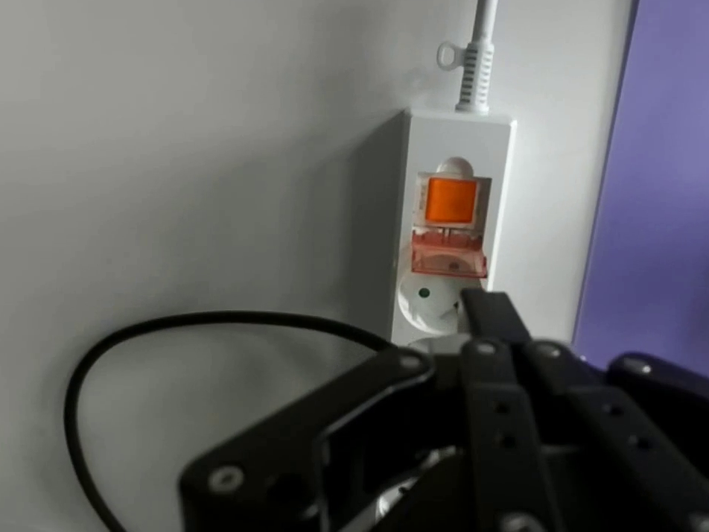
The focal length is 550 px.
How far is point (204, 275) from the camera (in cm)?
31.0
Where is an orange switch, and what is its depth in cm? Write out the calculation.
Position in the image: (450, 197)
Opposite edges: (426, 199), (474, 202)
Size in the image = √((474 - 426)² + (202 - 199)²) = 48 px
Actual size ≈ 2.2 cm
Depth = focal length · actual size / size in the image = 550 · 2.2 / 48 = 25.2 cm
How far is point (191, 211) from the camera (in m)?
0.298
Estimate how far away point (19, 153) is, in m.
0.293
